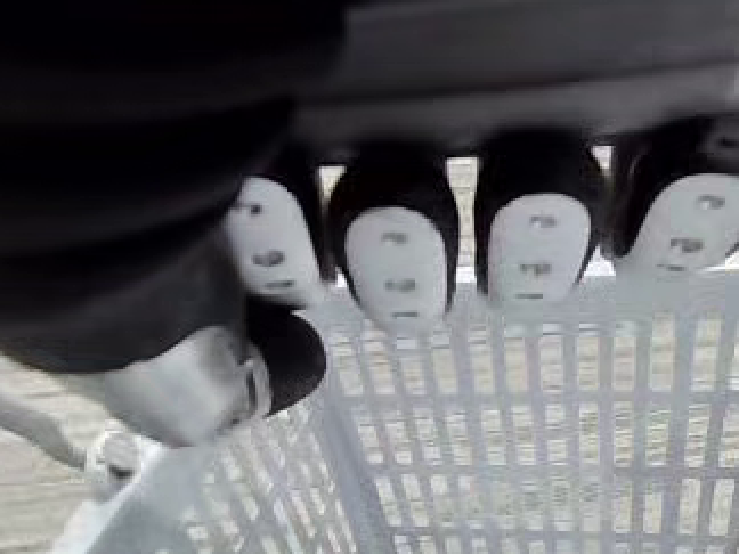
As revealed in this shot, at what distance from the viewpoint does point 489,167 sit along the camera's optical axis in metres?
0.084

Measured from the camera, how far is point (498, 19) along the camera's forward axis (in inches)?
2.75

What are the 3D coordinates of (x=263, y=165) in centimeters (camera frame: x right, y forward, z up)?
(-1.1, 7.3, 1.1)

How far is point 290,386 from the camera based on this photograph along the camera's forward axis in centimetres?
11.4

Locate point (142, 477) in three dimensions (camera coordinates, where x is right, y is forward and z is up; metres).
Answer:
(-0.064, 0.198, -0.058)

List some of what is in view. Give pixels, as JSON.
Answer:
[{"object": "basket", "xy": [616, 441]}]

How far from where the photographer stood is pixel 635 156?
0.277ft

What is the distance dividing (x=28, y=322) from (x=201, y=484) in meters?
0.172

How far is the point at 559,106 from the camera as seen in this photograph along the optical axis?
0.076 m

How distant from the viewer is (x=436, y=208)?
84 millimetres

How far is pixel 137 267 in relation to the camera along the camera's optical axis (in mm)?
70

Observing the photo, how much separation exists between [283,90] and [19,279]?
0.030 metres

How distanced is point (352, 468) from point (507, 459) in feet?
0.260

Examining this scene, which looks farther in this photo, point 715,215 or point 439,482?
point 439,482

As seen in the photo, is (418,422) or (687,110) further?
(418,422)

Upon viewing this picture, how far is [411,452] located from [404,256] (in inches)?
10.83

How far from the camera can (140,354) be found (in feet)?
0.266
